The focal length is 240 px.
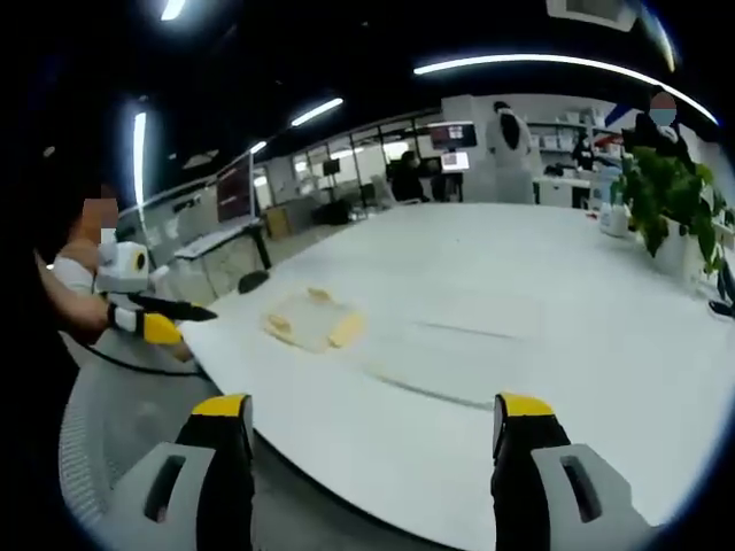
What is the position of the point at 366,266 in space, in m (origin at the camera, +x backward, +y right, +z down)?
(-0.569, -0.009, -0.038)

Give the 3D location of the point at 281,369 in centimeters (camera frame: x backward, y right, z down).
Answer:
(-30.0, -12.0, 11.7)

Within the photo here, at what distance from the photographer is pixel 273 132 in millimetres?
4478

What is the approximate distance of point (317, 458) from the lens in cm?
17.8

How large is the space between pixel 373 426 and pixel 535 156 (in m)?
3.11

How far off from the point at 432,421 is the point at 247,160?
2.802 feet

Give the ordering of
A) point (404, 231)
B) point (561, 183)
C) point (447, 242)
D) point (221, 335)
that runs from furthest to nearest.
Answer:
point (561, 183), point (404, 231), point (447, 242), point (221, 335)

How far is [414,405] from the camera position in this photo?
0.715 feet

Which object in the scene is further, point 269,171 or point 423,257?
point 269,171

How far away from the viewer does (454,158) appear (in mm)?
2918

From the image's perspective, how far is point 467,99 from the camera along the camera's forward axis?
12.751 feet

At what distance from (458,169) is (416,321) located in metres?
3.28

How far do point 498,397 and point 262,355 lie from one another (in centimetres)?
33.2

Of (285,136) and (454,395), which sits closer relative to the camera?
(454,395)

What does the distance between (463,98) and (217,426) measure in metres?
6.03

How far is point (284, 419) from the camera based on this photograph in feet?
0.73

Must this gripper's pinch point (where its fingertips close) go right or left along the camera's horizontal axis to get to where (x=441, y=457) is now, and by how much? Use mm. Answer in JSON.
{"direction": "right", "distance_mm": 49}

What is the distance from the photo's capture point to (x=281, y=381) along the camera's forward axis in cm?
27.8

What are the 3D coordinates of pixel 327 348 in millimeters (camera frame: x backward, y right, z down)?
(-327, -60, 91)

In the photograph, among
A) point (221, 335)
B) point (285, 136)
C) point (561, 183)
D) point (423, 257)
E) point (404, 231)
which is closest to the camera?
point (221, 335)

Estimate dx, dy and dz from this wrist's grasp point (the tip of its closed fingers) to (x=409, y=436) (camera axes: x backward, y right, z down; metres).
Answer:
(-0.060, 0.024, 0.085)

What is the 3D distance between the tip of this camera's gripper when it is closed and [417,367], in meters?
0.15

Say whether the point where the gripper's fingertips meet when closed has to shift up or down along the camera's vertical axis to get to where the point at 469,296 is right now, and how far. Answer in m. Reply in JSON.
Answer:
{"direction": "up", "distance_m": 0.033}

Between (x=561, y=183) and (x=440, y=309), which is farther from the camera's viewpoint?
(x=561, y=183)

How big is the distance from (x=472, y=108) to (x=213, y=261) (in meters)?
5.62

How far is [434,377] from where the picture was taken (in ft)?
0.81

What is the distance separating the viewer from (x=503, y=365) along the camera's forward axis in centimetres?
23.2
